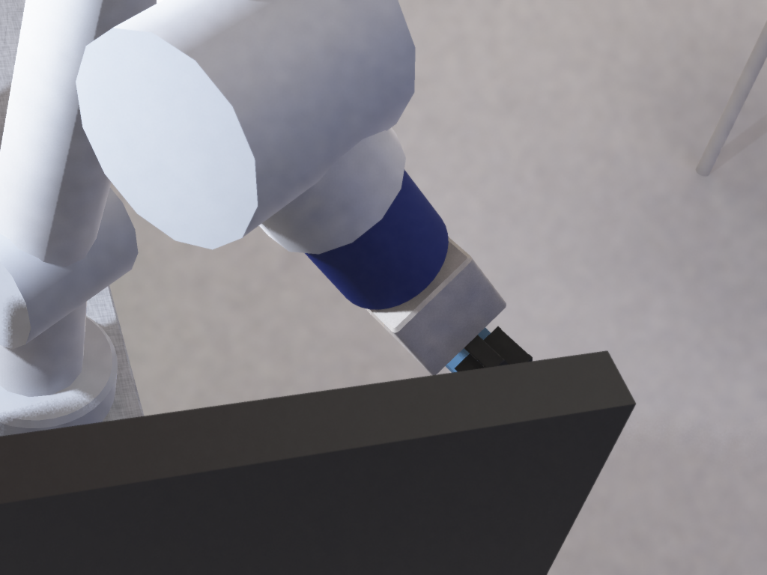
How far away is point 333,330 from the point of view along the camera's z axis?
224.0 cm

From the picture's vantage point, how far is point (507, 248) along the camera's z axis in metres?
2.45

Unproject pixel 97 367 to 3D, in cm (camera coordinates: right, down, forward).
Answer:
(-21.2, 6.0, 104.7)

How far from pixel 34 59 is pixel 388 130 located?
278mm

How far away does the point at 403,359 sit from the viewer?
7.306 feet

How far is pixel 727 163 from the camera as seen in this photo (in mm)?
2728

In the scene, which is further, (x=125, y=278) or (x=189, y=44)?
(x=125, y=278)

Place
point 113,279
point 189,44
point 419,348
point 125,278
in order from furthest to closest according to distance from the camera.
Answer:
point 125,278 > point 113,279 > point 419,348 > point 189,44

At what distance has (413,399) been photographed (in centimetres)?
38.8

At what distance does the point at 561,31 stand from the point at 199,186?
8.143 ft

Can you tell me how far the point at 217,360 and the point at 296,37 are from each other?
1.66 meters

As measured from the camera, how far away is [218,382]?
212.4cm

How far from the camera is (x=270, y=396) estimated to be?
212.6cm

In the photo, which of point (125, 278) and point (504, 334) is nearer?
point (504, 334)

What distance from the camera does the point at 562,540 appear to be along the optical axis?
1.492 feet

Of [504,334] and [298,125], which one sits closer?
[298,125]

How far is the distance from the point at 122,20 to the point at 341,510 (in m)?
0.43

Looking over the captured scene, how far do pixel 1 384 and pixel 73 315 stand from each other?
0.09 meters

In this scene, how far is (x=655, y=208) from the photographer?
2595 mm

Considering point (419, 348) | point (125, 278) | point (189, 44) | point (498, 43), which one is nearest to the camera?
point (189, 44)

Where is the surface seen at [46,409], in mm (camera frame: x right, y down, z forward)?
(-242, 87, 1013)

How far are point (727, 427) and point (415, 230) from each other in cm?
174.9

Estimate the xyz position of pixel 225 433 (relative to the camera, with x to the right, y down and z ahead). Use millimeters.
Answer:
(-41, 38, 368)
